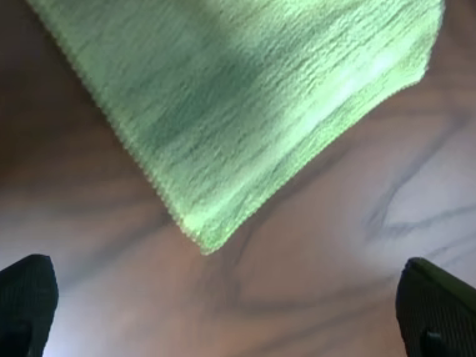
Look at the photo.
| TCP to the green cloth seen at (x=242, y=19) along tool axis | 95 mm |
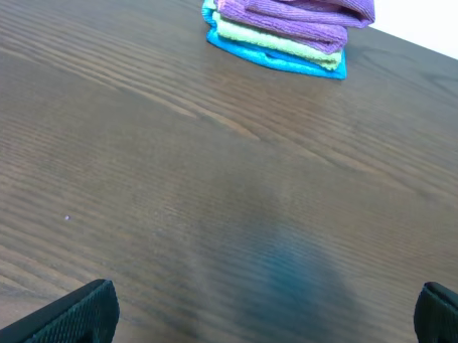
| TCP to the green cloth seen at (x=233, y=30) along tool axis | 323 mm |
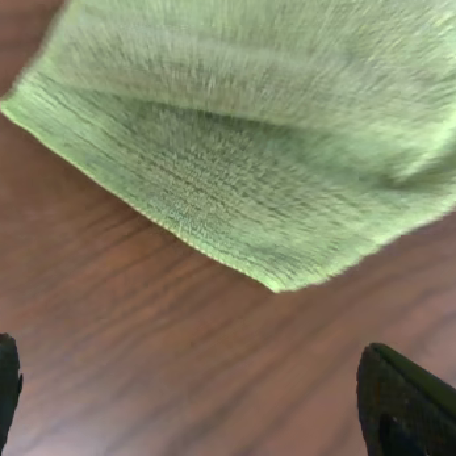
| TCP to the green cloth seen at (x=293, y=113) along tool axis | 97 mm |
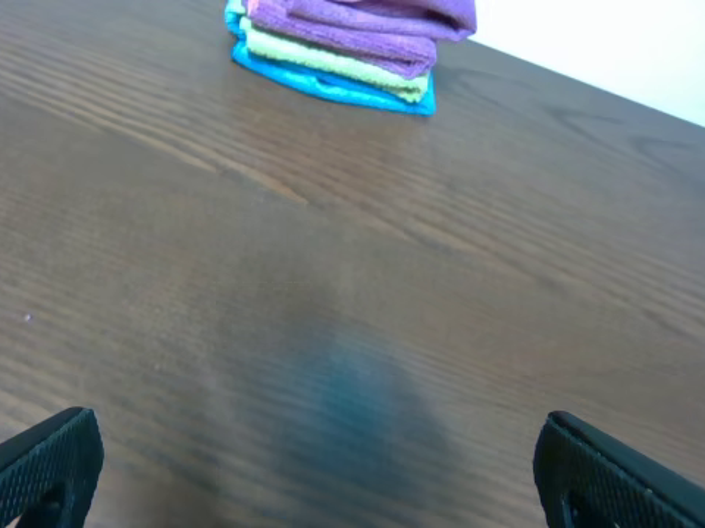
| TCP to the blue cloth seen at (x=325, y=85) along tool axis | 332 mm |
